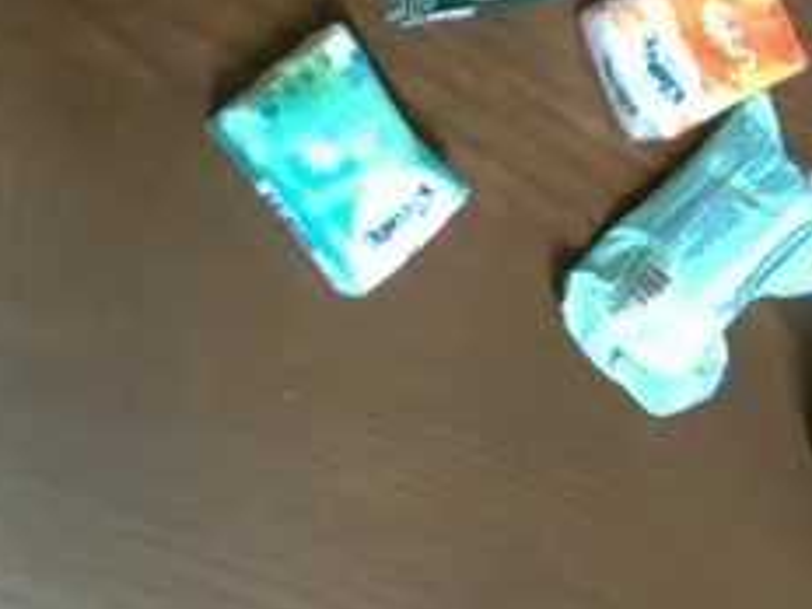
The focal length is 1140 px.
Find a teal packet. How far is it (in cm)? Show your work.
Pixel: (362, 194)
Endpoints: (270, 68), (413, 250)
Span in the image = √((413 − 270)² + (250 − 68)²) = 231 px
Real span ≈ 7.5 cm
Distance from the camera = focal length × real span ÷ span in the image = 1140 × 7.5 ÷ 231 = 37.0 cm
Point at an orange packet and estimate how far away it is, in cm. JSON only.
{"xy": [687, 36], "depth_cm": 41.3}
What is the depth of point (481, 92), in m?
0.41
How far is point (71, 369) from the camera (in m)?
0.36
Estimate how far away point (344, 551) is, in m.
0.38
